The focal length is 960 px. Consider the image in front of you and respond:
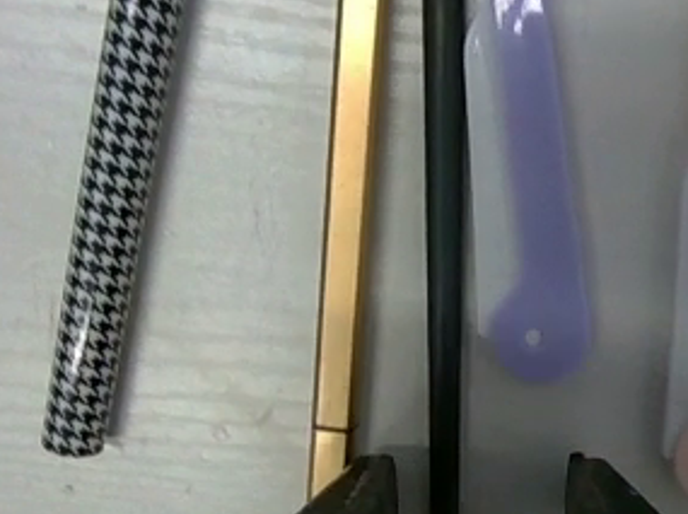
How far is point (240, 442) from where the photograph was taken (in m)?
0.15

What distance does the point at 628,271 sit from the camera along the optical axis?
0.445ft

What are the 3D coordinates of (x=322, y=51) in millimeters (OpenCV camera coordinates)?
(-3, -29, 140)

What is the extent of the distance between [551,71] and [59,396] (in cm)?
8.7

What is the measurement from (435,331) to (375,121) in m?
0.03

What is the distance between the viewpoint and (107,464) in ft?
0.51

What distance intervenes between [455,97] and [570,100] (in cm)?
1.6

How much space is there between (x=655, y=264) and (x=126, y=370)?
82 millimetres

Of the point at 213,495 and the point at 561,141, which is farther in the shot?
the point at 213,495

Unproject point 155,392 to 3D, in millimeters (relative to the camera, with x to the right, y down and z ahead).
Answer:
(-29, 21, 152)

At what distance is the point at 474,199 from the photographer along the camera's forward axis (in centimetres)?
13.7

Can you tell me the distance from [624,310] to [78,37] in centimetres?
8.8

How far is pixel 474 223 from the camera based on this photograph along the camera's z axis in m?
0.14

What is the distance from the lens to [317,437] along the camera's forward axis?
0.14 meters

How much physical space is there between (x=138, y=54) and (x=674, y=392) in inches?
3.57

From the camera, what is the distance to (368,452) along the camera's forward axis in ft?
0.48

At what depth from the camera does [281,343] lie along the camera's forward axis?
0.484 feet

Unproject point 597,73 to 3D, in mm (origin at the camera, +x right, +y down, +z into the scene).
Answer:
(36, -26, 133)

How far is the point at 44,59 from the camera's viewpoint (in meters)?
0.15
